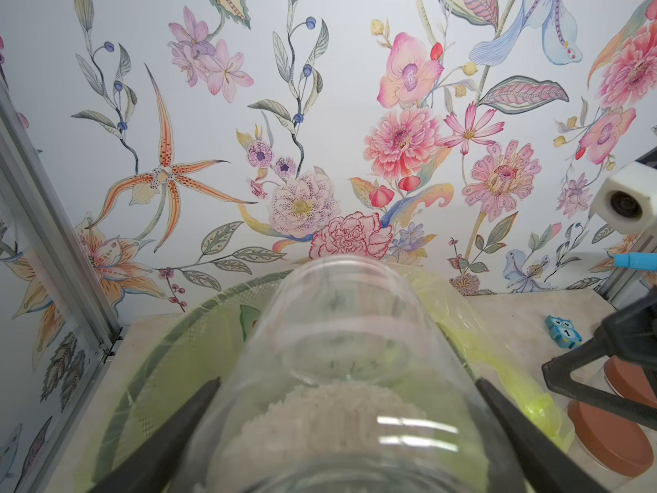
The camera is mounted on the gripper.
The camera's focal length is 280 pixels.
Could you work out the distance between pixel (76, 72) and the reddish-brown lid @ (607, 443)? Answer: 73.9 centimeters
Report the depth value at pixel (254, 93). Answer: 37.0 centimeters
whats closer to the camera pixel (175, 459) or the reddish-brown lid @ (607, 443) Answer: Pixel (175, 459)
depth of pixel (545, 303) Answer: 64.9 centimeters
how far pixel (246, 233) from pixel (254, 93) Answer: 20.8 centimeters
